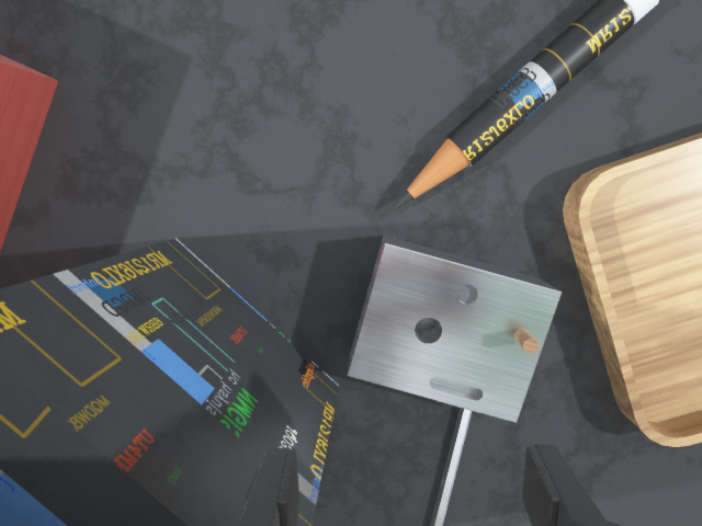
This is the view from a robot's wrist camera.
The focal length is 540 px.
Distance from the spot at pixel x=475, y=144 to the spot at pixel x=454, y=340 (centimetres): 8 cm
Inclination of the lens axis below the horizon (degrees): 81 deg
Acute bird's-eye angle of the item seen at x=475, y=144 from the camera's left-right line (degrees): 42 deg
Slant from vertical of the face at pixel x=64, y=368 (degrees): 0 deg
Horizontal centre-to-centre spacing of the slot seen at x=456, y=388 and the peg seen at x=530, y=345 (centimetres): 4 cm
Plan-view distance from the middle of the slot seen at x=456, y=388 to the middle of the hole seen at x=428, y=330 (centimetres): 3 cm
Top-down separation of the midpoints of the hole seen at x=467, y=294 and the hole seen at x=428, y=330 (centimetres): 2 cm
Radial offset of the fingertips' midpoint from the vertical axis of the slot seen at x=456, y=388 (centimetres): 3 cm
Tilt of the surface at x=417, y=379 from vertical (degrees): 90 deg
